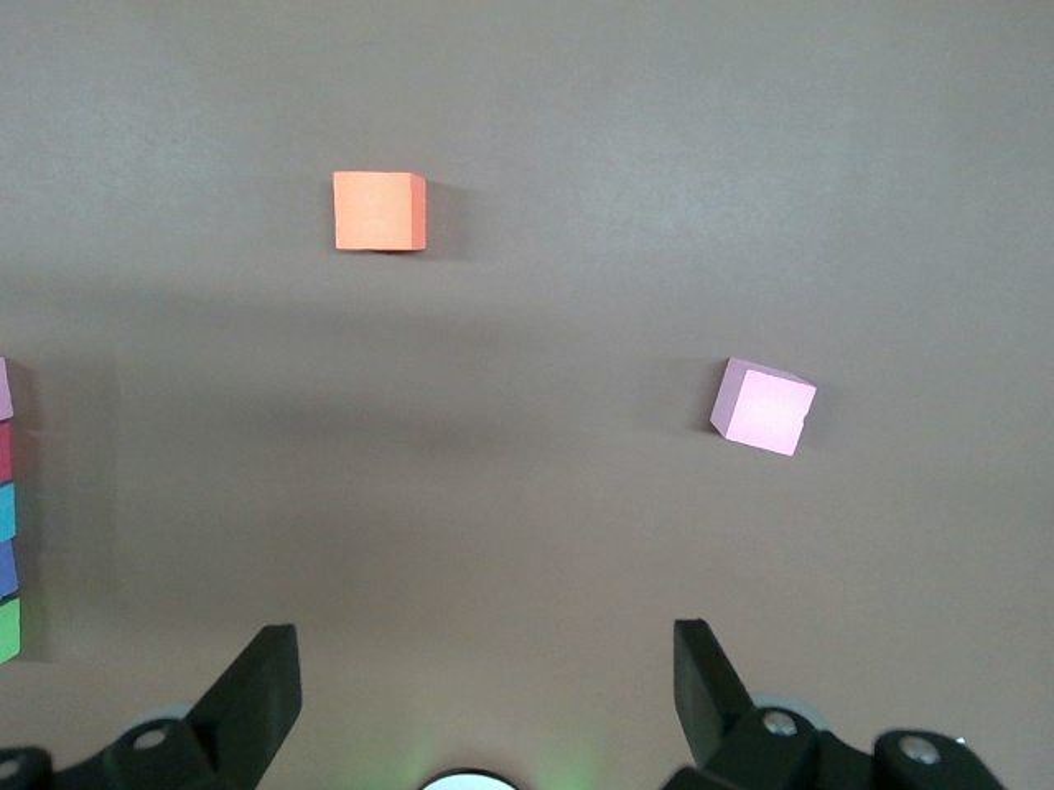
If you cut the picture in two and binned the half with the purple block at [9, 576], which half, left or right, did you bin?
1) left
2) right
1)
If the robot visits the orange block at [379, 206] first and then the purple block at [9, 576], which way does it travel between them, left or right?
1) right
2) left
2)
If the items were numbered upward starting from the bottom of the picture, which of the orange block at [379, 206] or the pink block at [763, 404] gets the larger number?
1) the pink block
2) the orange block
2)
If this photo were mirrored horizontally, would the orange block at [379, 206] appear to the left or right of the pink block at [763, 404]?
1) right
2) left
1)
